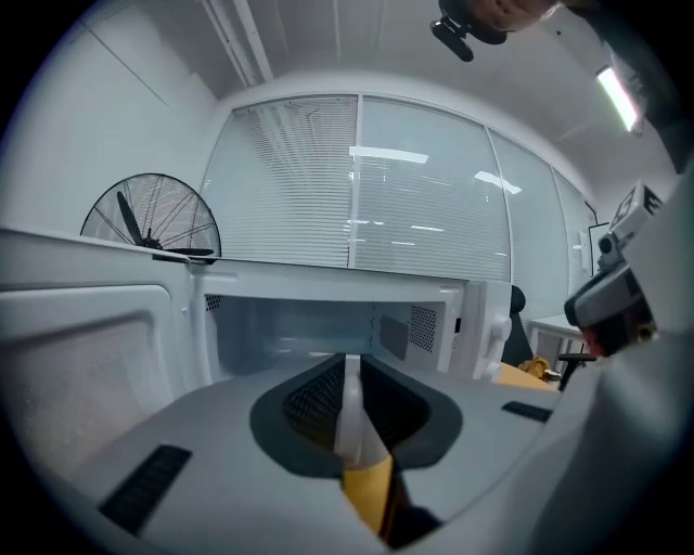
Can you tell me whether pixel x=319, y=292 or pixel x=451, y=168 is closer to the camera? Use a full sentence.
Answer: The nearer to the camera, of pixel x=319, y=292 and pixel x=451, y=168, is pixel x=319, y=292.
Between pixel x=452, y=247 and pixel x=395, y=138, how far is it? Use a full sentence.
Answer: Taking depth into account, pixel x=395, y=138 and pixel x=452, y=247 are 794 mm apart.
Camera-to-pixel x=242, y=152 range? Use a full sentence.
Answer: In camera coordinates, pixel x=242, y=152 has a depth of 844 mm.
What's the depth to pixel x=452, y=247? Use a full sentence.
Answer: The camera is separated from pixel x=452, y=247 by 841 mm.
